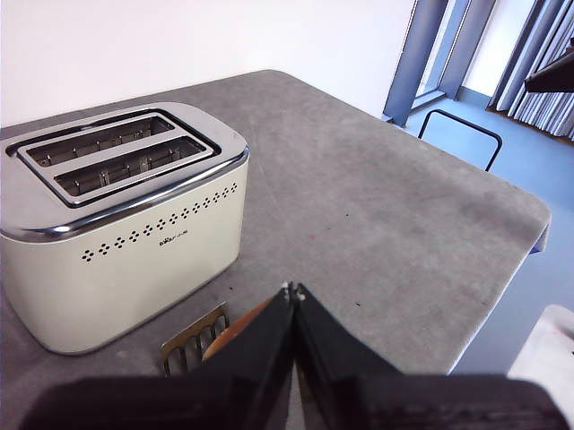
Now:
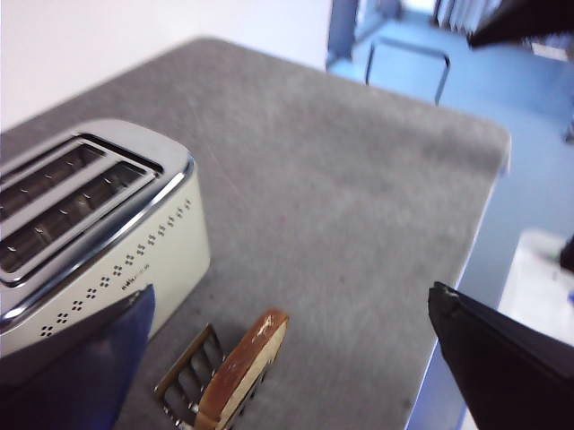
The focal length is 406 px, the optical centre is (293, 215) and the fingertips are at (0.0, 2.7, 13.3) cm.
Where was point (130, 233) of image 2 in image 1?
[180, 193]
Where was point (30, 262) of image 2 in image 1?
[90, 193]
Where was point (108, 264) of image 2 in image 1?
[155, 215]
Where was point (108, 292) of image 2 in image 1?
[147, 241]
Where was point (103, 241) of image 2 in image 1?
[156, 193]
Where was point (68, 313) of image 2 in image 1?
[110, 246]
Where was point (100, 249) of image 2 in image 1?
[152, 198]
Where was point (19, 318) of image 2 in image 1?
[67, 234]
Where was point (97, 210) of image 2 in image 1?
[155, 168]
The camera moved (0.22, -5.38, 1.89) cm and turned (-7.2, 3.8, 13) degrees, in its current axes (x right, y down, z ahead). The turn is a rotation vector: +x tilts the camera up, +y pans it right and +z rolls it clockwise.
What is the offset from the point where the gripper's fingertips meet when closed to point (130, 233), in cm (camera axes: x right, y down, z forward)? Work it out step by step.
Match in image 1: (180, 193)
Lens distortion: small
With the camera's turn undone = (180, 193) rotated by (7.2, -3.8, -13) degrees = (141, 171)
Shift in y = 171 - 233 = -62 px
Pixels from centre = 171 - 215 = -44 px
Depth = (focal length * move down - pixels from centre * move ahead) / shift = (406 * (-5.38) - (-44) * 1.89) / (-62) = (-2184.28 - (-83.16)) / (-62) = -2101.12 / (-62) = 33.9 cm
Right of the camera = (x - centre x) * depth / focal length = (130 - 293) * 33.9 / 406 = -13.6 cm
Down from the camera = (y - centre y) * depth / focal length = (233 - 215) * 33.9 / 406 = 1.5 cm
From the fingertips = (right, down, depth) - fingertips = (-13.6, 1.5, 33.9) - (0.0, 2.7, 13.3) = (-13.6, -1.2, 20.6) cm
Would closing now pinch that exact spot? no
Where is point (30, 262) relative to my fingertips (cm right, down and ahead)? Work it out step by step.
Match in image 1: (90, 193)
Lens distortion: small
With the camera's turn undone = (90, 193) rotated by (7.2, -3.8, -13) degrees = (48, 192)
Shift in y = 192 - 262 = -70 px
Pixels from centre = 192 - 215 = -23 px
Depth = (focal length * move down - pixels from centre * move ahead) / shift = (406 * (-5.38) - (-23) * 1.89) / (-70) = (-2184.28 - (-43.47)) / (-70) = -2140.81 / (-70) = 30.6 cm
Right of the camera = (x - centre x) * depth / focal length = (30 - 293) * 30.6 / 406 = -19.8 cm
Down from the camera = (y - centre y) * depth / focal length = (262 - 215) * 30.6 / 406 = 3.5 cm
From the fingertips = (right, down, depth) - fingertips = (-19.8, 3.5, 30.6) - (0.0, 2.7, 13.3) = (-19.8, 0.8, 17.3) cm
Would closing now pinch that exact spot? no
